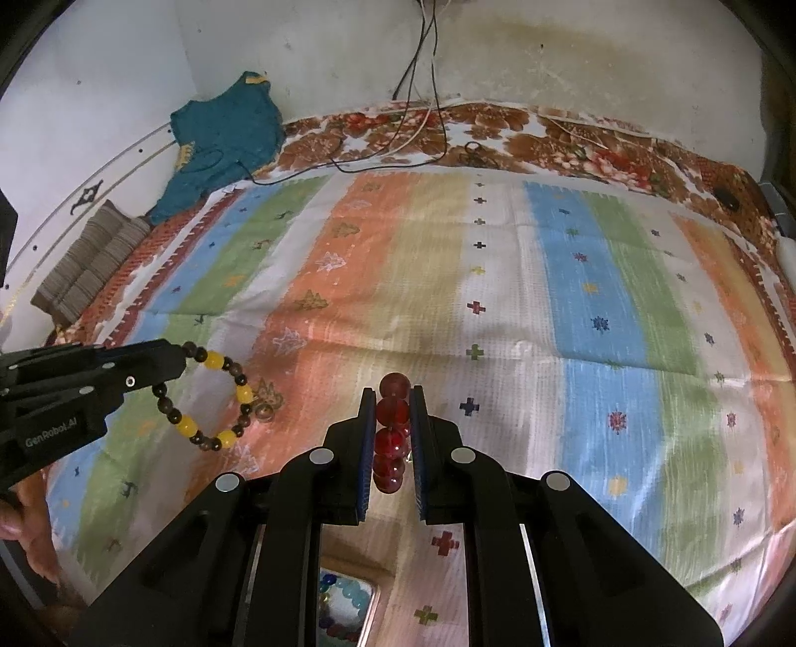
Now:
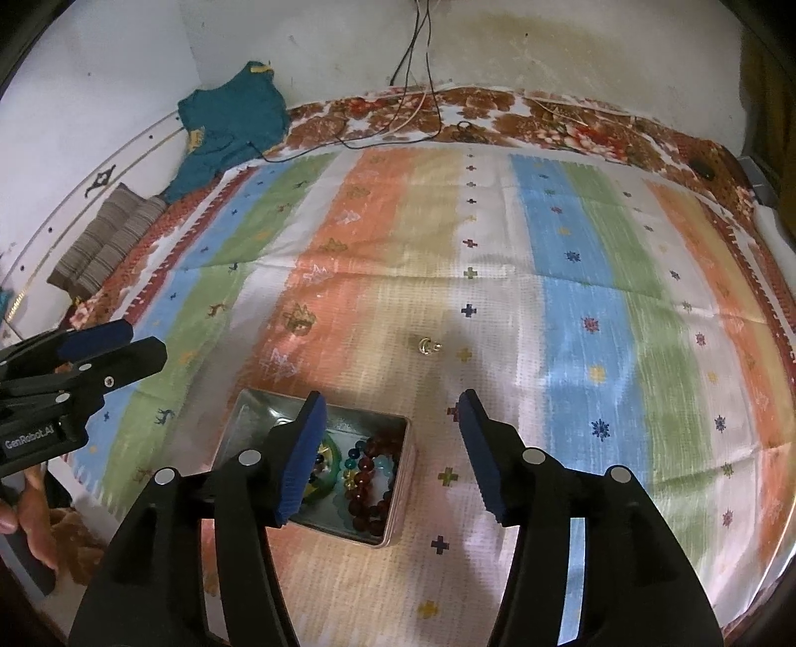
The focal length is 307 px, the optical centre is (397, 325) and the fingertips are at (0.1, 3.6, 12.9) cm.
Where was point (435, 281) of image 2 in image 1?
[429, 362]
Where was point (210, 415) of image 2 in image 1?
[167, 504]
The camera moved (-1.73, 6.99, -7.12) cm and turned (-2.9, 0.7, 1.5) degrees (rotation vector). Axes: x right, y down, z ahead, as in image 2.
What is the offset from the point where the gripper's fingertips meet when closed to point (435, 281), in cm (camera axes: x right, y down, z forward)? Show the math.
In image 1: (429, 362)
Lens distortion: small
With the camera's turn undone = (429, 362) rotated by (2.9, -0.7, -1.5) degrees = (426, 345)
Parallax in y = 345 − 281 = 64 px
Pixels from centre = 345 − 325 = 20 px
Depth = (focal length × move down − pixels from centre × move ahead) ÷ parallax = (307 × 6.99 − 20 × (-7.12)) ÷ 64 = (2145.93 − (-142.4)) ÷ 64 = 2288.33 ÷ 64 = 35.8 cm
Right of the camera = (x − centre x) × depth ÷ focal length = (435 − 397) × 35.8 ÷ 307 = 4.4 cm
Down from the camera = (y − centre y) × depth ÷ focal length = (281 − 325) × 35.8 ÷ 307 = -5.1 cm
From the fingertips = (right, down, depth) − fingertips = (4.4, -5.1, 35.8) − (0.1, 3.6, 12.9) = (4.3, -8.7, 22.9) cm
Would the fingertips close on that exact spot? no
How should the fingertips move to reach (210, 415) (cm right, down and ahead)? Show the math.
In image 1: (167, 504)
Lens distortion: too large to triangulate
Depth by eye ≈ 26.9 cm
Right of the camera ≈ -19.7 cm
Down from the camera ≈ 9.5 cm
From the fingertips = (right, down, depth) − fingertips = (-19.7, 9.5, 26.9) − (0.1, 3.6, 12.9) = (-19.8, 5.9, 14.0) cm
Would the fingertips close on that exact spot? no
